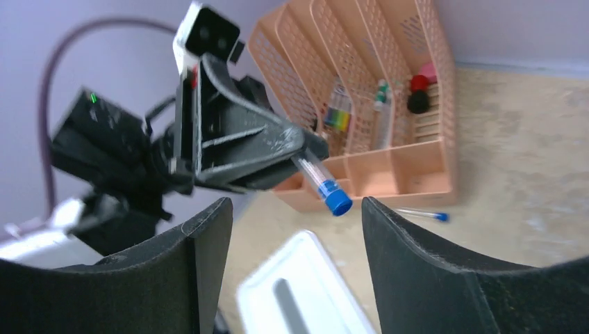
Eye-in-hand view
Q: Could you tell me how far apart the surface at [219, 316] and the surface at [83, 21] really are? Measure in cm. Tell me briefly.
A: A string stretched from the surface at [219, 316] to the surface at [83, 21] would measure 62.4 cm.
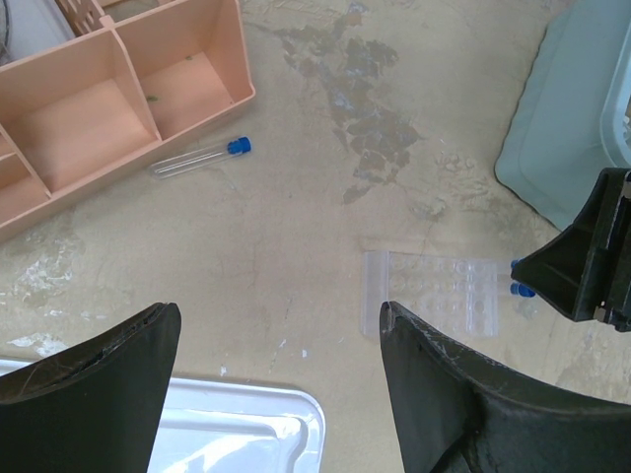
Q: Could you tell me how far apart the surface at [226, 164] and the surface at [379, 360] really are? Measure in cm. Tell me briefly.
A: A string stretched from the surface at [226, 164] to the surface at [379, 360] would measure 22.5 cm.
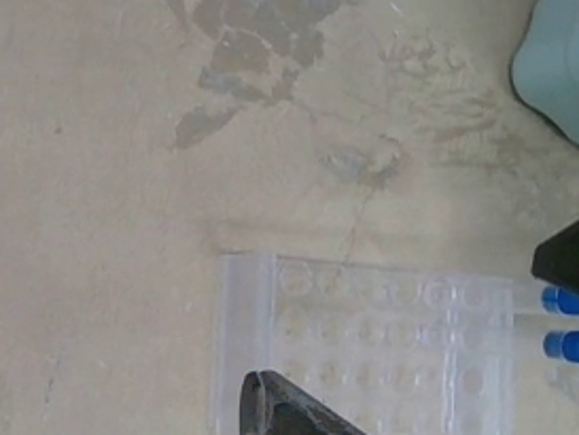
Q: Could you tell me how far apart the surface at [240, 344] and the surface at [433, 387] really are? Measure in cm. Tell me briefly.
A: A string stretched from the surface at [240, 344] to the surface at [433, 387] would measure 11.1 cm.
